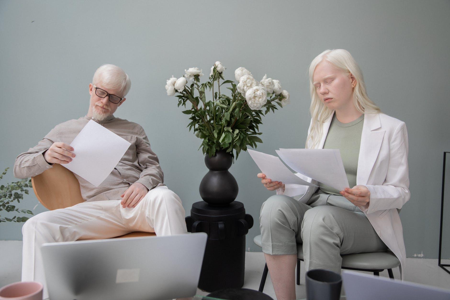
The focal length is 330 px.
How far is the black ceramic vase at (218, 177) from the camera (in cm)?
184.7
